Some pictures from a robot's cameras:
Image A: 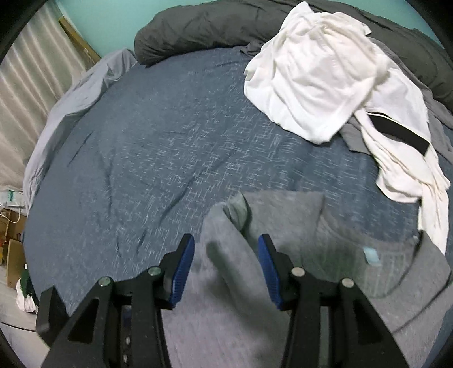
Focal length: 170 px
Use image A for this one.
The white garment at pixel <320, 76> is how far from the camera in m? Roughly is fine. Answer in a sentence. The white garment at pixel <320, 76> has a depth from the camera of 0.20 m.
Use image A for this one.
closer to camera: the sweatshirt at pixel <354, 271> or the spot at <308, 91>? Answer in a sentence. Of the spot at <308, 91> and the sweatshirt at pixel <354, 271>, the one nearer the lens is the sweatshirt at pixel <354, 271>.
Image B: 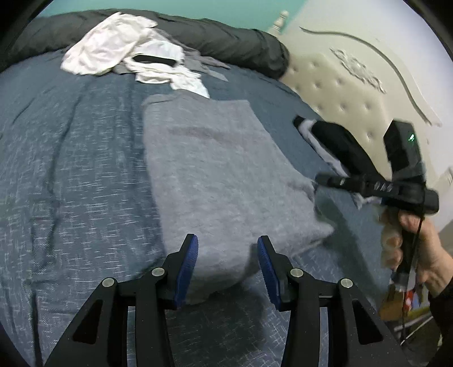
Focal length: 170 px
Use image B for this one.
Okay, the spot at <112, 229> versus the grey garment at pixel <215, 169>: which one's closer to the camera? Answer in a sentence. Of the spot at <112, 229> and the grey garment at pixel <215, 169>, the lower depth value goes to the spot at <112, 229>.
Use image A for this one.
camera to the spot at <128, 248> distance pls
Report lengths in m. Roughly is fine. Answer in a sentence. The spot at <128, 248> has a depth from the camera of 0.23 m.
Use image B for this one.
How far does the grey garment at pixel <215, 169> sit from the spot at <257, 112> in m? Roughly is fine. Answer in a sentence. The distance separating the spot at <257, 112> and the grey garment at pixel <215, 169> is roughly 0.37 m.
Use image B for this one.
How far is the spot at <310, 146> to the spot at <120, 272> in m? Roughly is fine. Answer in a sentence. distance from the spot at <310, 146> to the spot at <120, 272> is roughly 0.57 m
